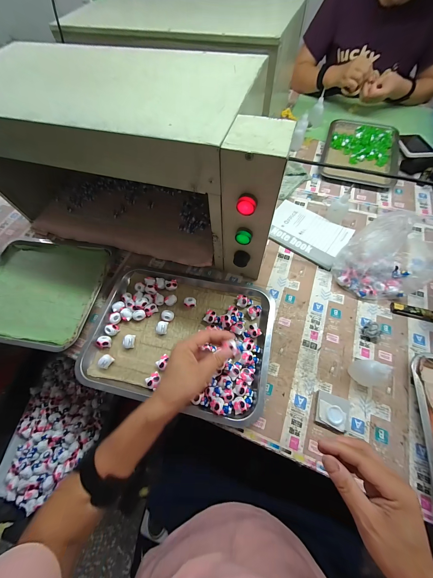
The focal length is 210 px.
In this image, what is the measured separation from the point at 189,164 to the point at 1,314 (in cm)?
53.6

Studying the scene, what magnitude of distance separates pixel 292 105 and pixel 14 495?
1.44 m

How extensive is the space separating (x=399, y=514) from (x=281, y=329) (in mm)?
271

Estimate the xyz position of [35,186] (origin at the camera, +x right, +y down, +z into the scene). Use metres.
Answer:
(-0.484, -0.275, 0.571)

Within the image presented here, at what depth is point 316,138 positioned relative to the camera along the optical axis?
0.72 m

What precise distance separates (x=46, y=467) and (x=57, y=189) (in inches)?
28.18

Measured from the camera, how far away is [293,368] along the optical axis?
0.40 m

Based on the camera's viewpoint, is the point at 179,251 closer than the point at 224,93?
No

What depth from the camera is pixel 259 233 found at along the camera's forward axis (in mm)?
362

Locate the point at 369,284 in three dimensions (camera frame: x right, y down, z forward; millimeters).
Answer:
(323, -10, 453)

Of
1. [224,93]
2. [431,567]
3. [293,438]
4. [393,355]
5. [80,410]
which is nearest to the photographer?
[431,567]

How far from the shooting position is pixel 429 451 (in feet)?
1.04

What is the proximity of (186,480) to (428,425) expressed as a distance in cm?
44.5

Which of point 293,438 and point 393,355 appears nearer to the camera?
point 293,438

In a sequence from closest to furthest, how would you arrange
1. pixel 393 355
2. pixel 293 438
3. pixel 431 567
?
pixel 431 567 < pixel 293 438 < pixel 393 355

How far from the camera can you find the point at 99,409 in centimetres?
56.1

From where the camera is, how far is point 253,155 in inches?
9.94

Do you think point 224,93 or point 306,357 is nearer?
point 224,93

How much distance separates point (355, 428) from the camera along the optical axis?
35.3 centimetres

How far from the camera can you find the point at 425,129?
0.66m

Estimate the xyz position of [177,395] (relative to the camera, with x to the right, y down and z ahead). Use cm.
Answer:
(-4.9, 13.4, 26.8)

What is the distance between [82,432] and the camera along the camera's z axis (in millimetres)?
534

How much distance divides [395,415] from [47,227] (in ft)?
2.93
